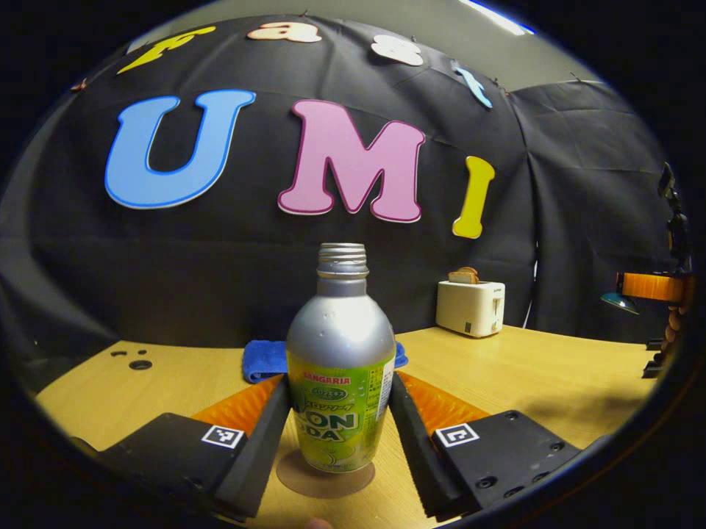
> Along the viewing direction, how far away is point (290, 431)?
7.6in
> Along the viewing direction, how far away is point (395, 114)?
19.9in
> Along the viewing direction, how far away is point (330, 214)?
19.0in
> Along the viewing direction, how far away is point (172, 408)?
7.2in
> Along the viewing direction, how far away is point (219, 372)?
12.8in
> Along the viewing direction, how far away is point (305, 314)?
4.2in
